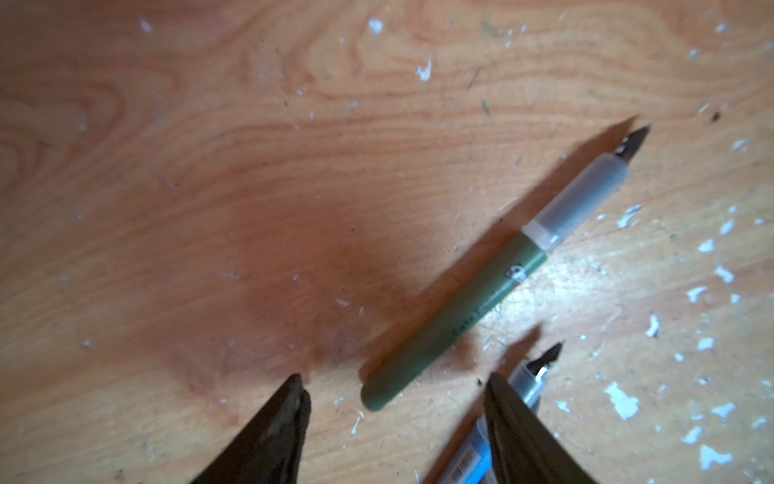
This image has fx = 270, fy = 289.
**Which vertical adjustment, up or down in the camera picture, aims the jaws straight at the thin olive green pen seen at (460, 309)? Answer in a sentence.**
Pointing the TCP at the thin olive green pen seen at (460, 309) means moving it in the image up.

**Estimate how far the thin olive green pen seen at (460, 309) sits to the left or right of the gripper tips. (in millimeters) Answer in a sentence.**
The lateral shift required before the jaws line up with the thin olive green pen seen at (460, 309) is 24 mm right.

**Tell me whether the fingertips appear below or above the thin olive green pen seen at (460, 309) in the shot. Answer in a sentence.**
The fingertips appear below the thin olive green pen seen at (460, 309) in the shot.

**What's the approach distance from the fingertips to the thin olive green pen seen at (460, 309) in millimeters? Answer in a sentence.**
Along the tool axis, the thin olive green pen seen at (460, 309) sits beyond the tool tip by 9 mm.

